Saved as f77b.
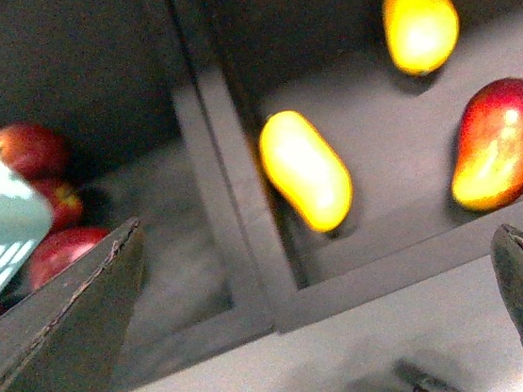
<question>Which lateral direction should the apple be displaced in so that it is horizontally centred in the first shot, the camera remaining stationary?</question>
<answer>right</answer>
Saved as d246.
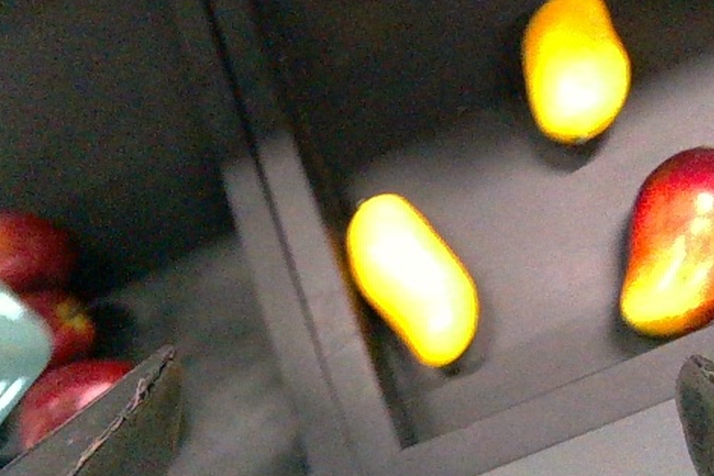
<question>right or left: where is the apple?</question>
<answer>left</answer>
